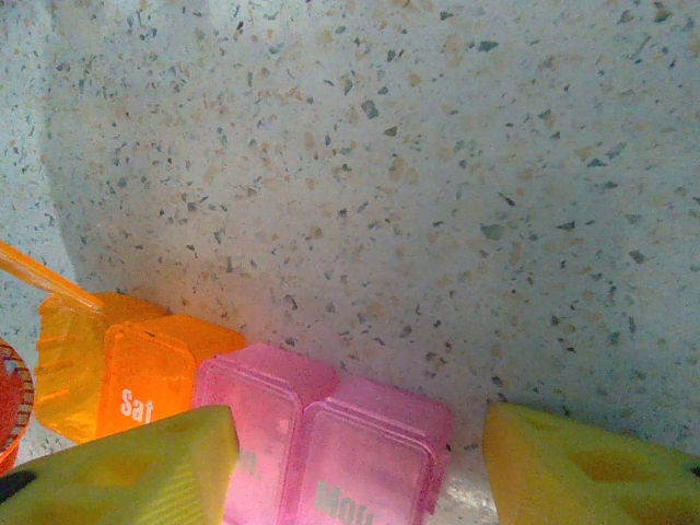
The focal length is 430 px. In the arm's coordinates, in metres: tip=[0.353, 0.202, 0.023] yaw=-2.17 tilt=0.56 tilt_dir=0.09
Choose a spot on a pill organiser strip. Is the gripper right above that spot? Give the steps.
Pill organiser strip: pixel (263, 400)
Where the gripper would land: (358, 425)
Gap right in the image: about -0.018 m
Gap up in the image: about 0.006 m
Image right, in the arm's axes = (cos(yaw), sin(yaw)) = (cos(-2.17), sin(-2.17)) = (-0.564, -0.826)
Image up, in the arm's axes = (-sin(yaw), cos(yaw)) = (0.826, -0.564)
Move = gap right * image right + gap up * image up = -0.018 * (-0.564, -0.826) + 0.006 * (0.826, -0.564) = (0.015, 0.011) m
New position = tip + move = (0.353, 0.202) + (0.015, 0.011) = (0.368, 0.213) m
Distance to move = sqrt(0.015^2 + 0.011^2) = 0.019 m
Lined up (within 0.02 m)? 0.019 < 0.02, so yes
